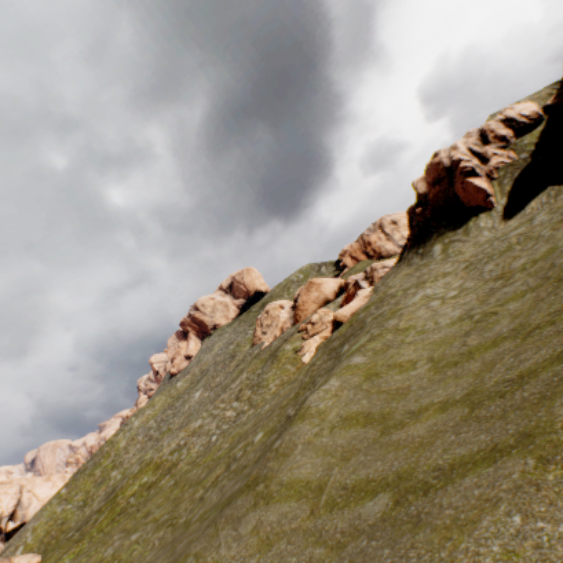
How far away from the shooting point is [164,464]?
150 feet

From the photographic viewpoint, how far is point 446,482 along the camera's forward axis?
7384 mm

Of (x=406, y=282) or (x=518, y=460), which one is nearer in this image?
(x=518, y=460)

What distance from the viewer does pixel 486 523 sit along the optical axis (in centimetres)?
527

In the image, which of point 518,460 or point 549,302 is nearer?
point 518,460

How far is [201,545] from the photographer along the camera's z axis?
12.2 m

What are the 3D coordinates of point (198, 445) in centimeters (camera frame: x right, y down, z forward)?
(-900, 1772, 4515)

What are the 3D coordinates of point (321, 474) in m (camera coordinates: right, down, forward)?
(1.05, 5.37, 11.96)

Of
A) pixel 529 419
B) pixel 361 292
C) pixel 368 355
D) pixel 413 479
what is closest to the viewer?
pixel 529 419

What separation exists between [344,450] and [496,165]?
962 inches

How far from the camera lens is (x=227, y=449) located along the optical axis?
30878 millimetres

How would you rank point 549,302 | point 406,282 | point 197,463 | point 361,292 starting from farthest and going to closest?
point 361,292
point 197,463
point 406,282
point 549,302

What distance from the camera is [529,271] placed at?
17462 millimetres

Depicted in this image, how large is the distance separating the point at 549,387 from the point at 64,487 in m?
83.1

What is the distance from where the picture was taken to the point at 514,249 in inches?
841

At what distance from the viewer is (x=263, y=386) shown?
163 feet

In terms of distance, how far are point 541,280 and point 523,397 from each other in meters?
8.30

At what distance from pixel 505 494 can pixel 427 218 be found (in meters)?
30.1

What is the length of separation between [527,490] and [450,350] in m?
10.3

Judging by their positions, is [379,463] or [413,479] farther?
[379,463]

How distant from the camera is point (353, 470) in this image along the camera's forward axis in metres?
11.1

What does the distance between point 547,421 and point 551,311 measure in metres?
6.50

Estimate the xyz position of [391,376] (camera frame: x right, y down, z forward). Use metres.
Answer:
(3.76, 3.43, 15.82)
